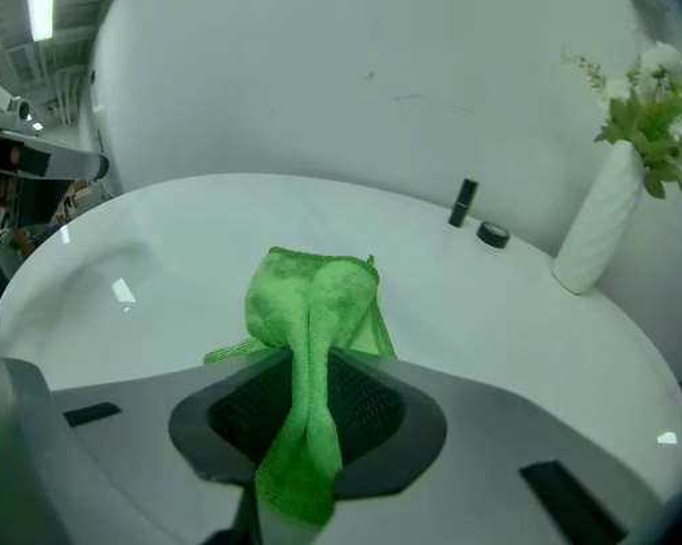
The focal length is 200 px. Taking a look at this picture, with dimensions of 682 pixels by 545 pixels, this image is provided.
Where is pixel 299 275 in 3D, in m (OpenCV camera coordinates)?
(-0.029, 0.002, 0.142)

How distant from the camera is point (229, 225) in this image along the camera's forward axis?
23.8 centimetres

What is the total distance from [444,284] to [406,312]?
2.40 inches

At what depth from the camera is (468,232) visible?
0.290 metres

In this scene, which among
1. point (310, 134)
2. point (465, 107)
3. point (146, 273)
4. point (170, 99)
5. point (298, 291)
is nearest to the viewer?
point (298, 291)

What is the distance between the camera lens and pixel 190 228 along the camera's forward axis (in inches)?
8.91

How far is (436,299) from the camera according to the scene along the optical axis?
0.591ft

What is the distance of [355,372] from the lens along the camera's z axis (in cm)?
8.7

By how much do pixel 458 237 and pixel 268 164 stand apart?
1.570 ft

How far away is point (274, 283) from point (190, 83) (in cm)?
83.0

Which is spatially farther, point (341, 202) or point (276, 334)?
point (341, 202)

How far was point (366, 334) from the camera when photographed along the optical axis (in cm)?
13.3

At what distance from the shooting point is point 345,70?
0.282m

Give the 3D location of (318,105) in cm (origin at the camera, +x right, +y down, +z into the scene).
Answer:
(-3.9, -35.1, 34.3)

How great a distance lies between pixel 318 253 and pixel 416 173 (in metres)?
0.276

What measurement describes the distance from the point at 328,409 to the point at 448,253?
0.707 feet

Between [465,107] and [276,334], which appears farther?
[465,107]

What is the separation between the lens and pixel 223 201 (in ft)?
0.970

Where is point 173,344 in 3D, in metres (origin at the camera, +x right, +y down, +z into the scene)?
(-0.119, 0.056, 0.115)

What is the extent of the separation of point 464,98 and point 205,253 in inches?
17.66

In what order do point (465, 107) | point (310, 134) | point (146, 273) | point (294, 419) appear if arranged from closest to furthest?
point (294, 419) < point (146, 273) < point (465, 107) < point (310, 134)

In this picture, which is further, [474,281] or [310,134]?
[310,134]

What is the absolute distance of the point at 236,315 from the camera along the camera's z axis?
14.4 centimetres
